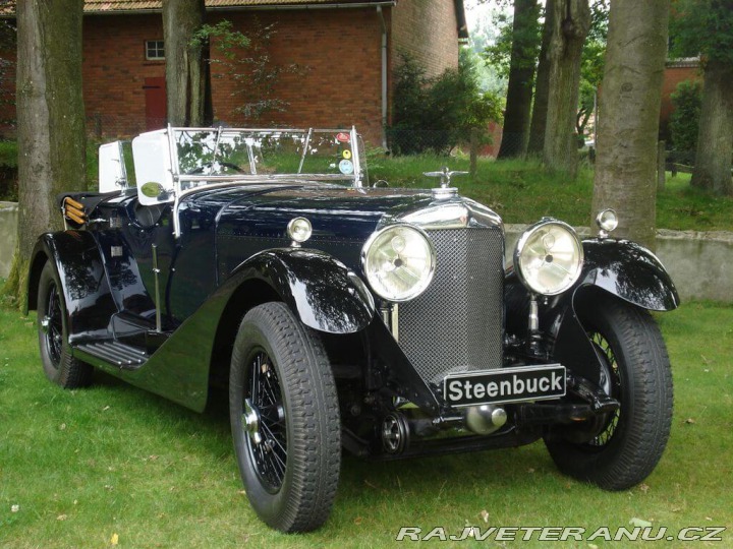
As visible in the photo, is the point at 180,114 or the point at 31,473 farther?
the point at 180,114

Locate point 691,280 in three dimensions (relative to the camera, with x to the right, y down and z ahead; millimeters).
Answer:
(3331, 57, 8609)

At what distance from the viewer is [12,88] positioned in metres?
17.7

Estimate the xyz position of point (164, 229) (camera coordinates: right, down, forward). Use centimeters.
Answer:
(-119, -27, 495)

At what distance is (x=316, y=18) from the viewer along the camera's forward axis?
18.5m

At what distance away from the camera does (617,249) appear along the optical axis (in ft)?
12.7

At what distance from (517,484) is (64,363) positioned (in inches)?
123

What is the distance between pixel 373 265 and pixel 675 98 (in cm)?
2143

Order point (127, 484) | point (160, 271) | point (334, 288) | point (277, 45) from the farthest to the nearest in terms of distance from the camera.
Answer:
point (277, 45) > point (160, 271) > point (127, 484) > point (334, 288)

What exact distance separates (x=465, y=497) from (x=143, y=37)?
18.3 metres

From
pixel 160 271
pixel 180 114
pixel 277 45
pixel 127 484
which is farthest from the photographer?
pixel 277 45

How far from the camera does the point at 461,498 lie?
3.72 metres

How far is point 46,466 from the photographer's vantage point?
4.07 meters

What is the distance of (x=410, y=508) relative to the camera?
360 cm

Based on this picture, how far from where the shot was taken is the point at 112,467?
13.5ft

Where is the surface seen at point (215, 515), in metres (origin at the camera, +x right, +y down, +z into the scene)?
(-0.64, 1.03, 3.56)

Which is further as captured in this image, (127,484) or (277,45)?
(277,45)

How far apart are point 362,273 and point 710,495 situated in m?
1.84

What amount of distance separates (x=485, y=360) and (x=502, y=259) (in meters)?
0.45

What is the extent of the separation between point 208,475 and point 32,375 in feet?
7.97

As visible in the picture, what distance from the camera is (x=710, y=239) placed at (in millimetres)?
8531

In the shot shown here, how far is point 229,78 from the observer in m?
18.9
